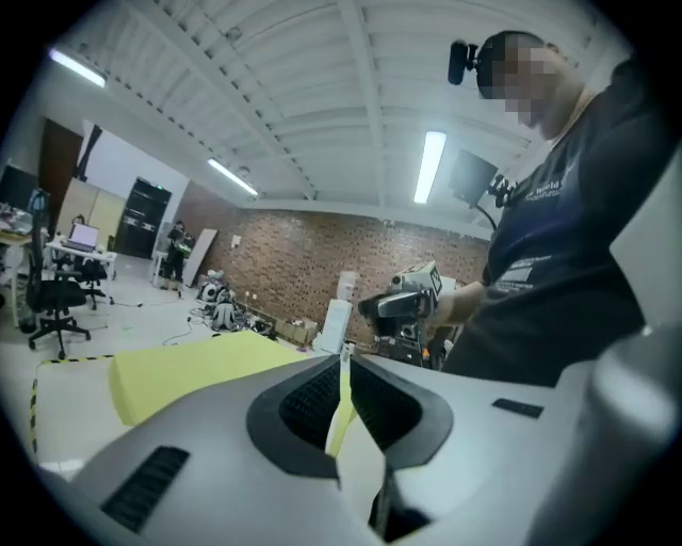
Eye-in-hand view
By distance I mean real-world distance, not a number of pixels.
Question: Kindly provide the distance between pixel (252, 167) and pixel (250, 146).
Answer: Approximately 0.71 m.

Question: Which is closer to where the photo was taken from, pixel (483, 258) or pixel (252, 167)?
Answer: Pixel (483, 258).

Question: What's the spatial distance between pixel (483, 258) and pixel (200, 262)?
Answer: Approximately 6.87 m.

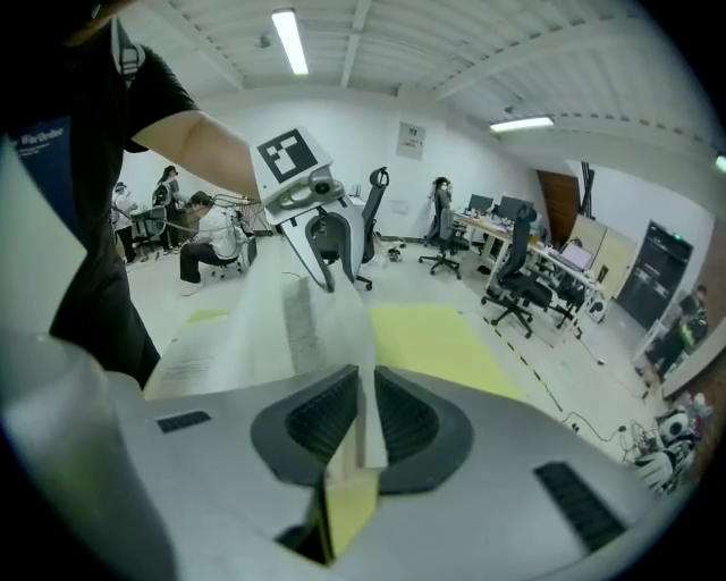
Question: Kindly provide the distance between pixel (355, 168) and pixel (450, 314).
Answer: Approximately 3.11 m.

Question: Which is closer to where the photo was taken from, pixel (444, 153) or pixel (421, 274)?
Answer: Pixel (421, 274).

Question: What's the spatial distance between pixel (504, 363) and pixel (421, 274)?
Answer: Approximately 1.47 m.

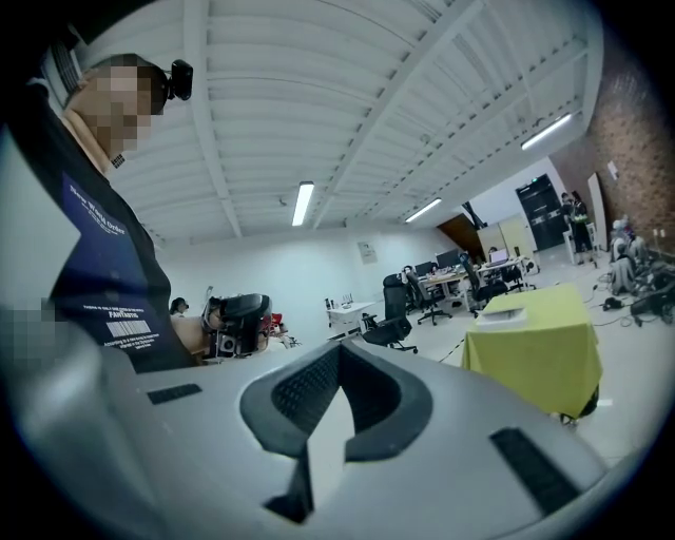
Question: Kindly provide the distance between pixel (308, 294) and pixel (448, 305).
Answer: Approximately 3.50 m.

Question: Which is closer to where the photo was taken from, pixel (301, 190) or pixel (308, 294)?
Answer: Pixel (301, 190).

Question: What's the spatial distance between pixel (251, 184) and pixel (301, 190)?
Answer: Approximately 0.89 m.

